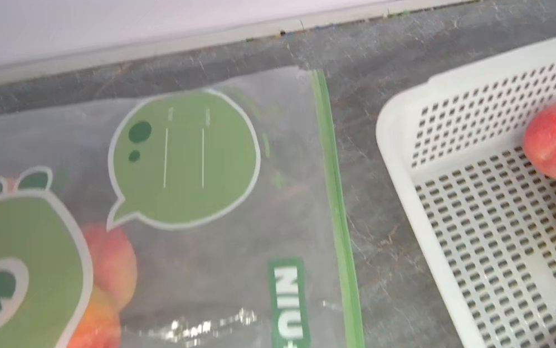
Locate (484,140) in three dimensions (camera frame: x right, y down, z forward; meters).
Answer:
(0.215, -0.033, 0.355)

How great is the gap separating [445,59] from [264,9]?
22.8 centimetres

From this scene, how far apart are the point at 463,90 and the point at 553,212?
16.7cm

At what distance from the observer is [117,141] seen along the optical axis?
0.33 m

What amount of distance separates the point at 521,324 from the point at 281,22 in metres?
0.40

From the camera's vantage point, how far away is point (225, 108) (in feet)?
1.15

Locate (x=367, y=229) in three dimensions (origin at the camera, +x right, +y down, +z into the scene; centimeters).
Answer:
(9.0, 5.1, 35.6)

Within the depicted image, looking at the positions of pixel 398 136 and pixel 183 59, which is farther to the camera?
pixel 183 59

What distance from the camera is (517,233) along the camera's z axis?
1.106 feet

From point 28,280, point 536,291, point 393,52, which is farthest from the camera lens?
point 393,52

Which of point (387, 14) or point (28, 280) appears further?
point (387, 14)

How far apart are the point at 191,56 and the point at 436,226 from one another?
0.32m

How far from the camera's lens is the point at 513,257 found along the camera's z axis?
330mm

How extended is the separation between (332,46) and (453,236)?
24.4 centimetres

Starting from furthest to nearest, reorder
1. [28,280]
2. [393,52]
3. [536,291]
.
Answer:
[393,52], [536,291], [28,280]

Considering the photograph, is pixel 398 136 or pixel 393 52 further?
pixel 393 52

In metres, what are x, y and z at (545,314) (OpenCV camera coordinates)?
(0.246, 0.123, 0.304)

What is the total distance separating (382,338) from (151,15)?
0.41 metres

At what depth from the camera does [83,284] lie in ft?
0.95

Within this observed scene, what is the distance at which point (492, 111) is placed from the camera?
0.33 m

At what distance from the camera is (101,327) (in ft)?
0.97

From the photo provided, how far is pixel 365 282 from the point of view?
338 mm

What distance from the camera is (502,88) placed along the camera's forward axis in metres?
0.30
